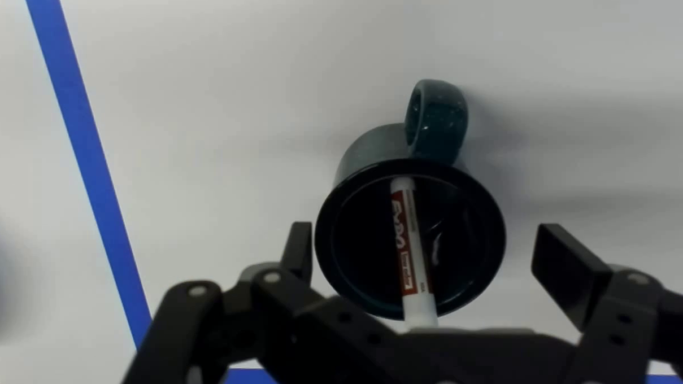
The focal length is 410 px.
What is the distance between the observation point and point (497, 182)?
30.6cm

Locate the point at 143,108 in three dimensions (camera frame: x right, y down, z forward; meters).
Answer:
(-0.144, -0.060, 0.300)

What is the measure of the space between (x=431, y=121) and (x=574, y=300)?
0.11m

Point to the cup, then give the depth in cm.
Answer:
[368, 146], 25.4 cm

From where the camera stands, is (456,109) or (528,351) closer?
(528,351)

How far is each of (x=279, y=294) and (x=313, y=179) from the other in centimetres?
20.9

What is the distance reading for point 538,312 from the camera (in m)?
0.35

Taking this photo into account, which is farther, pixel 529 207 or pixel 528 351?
pixel 529 207

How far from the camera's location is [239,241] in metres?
0.34

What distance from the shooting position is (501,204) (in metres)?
0.31

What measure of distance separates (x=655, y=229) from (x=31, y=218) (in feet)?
1.63

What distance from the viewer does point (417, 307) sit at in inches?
8.81

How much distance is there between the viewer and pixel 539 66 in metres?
0.27

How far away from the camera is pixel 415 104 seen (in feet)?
0.78

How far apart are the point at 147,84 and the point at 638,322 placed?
1.000 feet

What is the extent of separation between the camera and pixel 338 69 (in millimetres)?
280

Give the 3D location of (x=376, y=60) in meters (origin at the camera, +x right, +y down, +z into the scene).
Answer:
(0.023, -0.088, 0.276)

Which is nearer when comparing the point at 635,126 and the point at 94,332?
the point at 635,126
